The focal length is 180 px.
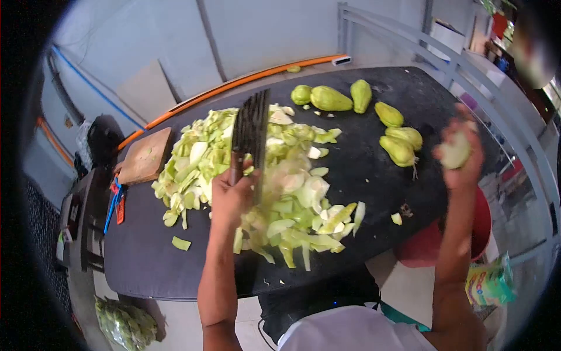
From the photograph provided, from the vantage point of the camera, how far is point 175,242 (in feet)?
1.20

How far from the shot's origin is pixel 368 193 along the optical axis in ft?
1.38

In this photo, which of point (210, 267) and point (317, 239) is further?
point (317, 239)

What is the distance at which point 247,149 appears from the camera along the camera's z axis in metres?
0.30

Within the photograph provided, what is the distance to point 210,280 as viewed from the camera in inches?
9.96

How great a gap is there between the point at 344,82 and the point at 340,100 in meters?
0.27

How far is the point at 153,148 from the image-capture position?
544 millimetres

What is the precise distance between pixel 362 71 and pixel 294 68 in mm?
1016

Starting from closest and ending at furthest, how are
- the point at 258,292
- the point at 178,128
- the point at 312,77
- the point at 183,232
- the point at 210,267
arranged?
the point at 210,267
the point at 258,292
the point at 183,232
the point at 178,128
the point at 312,77

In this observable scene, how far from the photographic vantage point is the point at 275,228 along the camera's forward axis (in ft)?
1.22

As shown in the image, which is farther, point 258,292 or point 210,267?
point 258,292

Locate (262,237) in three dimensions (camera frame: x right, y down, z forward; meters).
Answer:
(-0.077, 0.156, 0.369)

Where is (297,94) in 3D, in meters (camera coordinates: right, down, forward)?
(0.001, -0.243, 0.578)

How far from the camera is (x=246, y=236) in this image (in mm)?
371

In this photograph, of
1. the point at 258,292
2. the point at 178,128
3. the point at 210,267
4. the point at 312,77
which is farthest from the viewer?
the point at 312,77

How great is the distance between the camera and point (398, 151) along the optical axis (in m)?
0.42

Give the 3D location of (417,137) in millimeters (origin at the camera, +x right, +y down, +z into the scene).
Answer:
(348, -84, 433)

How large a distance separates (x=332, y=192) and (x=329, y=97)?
0.30 meters

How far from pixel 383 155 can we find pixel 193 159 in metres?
0.57

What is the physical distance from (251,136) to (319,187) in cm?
19.5

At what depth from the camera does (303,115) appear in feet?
1.95

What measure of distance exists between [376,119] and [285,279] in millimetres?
569
